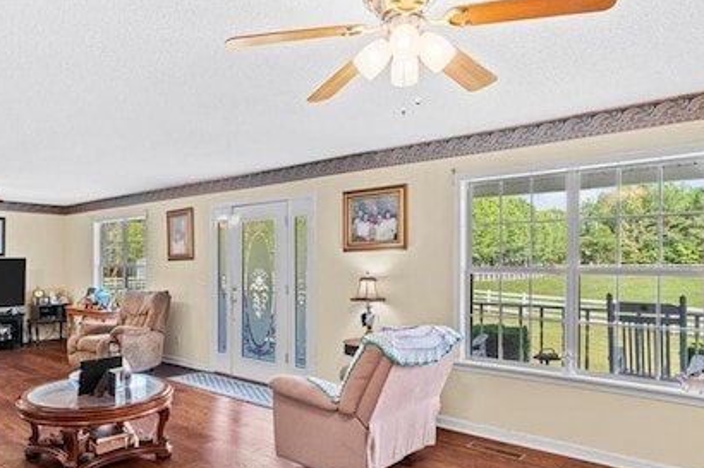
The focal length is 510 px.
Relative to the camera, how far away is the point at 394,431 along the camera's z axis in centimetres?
322

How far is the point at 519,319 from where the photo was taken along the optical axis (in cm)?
415

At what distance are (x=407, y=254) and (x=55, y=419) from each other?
3.02 metres

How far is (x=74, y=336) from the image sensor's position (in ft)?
19.8

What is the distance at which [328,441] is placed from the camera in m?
3.05

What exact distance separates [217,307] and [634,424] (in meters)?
4.30

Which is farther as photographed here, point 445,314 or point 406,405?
point 445,314

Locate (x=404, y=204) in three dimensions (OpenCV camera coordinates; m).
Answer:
(0.43, -0.24, 4.57)

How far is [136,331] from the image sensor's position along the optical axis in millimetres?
5890

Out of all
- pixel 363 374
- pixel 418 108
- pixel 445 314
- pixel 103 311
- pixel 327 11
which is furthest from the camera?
pixel 103 311

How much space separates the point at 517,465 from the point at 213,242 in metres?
4.07

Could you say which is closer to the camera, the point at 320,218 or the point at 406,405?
the point at 406,405

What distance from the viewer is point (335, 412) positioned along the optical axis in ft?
9.97

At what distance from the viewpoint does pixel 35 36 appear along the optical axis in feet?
7.09

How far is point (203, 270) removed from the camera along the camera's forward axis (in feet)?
20.2

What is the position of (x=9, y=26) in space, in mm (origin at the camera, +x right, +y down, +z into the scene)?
(-1485, -901, 2056)

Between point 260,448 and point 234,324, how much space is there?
245 cm

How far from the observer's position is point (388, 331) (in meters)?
3.08

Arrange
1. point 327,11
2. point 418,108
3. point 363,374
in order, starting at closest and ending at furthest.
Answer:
point 327,11 < point 363,374 < point 418,108

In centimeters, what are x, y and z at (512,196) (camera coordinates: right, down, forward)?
(122, -28, 420)

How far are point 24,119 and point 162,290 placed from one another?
369 centimetres

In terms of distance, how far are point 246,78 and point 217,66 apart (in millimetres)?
223
